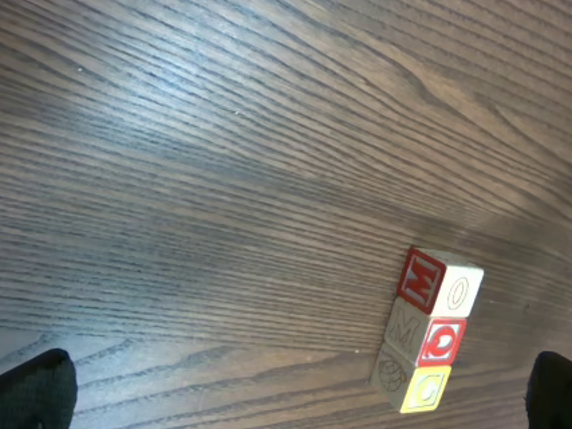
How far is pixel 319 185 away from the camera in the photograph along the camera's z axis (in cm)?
21.6

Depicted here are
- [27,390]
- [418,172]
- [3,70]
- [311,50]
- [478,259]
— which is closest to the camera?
[27,390]

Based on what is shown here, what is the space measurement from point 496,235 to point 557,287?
9.8 centimetres

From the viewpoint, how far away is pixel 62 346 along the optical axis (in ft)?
0.604

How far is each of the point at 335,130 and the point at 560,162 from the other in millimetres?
182

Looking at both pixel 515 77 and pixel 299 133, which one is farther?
pixel 515 77

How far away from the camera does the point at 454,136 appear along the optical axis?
24.4 centimetres

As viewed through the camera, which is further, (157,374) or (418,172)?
(418,172)

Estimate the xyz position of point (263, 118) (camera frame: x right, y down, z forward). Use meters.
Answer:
(-0.010, -0.042, 0.194)

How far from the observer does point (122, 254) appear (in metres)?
0.184

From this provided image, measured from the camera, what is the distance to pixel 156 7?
16.4 cm

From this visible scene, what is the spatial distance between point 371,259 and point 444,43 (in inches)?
4.72

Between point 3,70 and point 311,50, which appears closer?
point 3,70

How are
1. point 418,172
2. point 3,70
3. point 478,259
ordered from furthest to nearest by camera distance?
point 478,259 > point 418,172 > point 3,70

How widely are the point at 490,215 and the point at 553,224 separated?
0.069 metres

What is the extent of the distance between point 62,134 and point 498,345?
31.7cm

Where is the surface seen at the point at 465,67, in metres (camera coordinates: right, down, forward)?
(0.097, -0.079, 0.234)

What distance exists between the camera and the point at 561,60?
0.264 m

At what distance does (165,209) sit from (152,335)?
60 millimetres

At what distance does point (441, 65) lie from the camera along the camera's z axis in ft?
0.743

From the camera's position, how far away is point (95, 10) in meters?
0.156

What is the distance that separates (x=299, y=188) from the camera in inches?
8.32

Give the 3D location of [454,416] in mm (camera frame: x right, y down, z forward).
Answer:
(127, 152, 322)
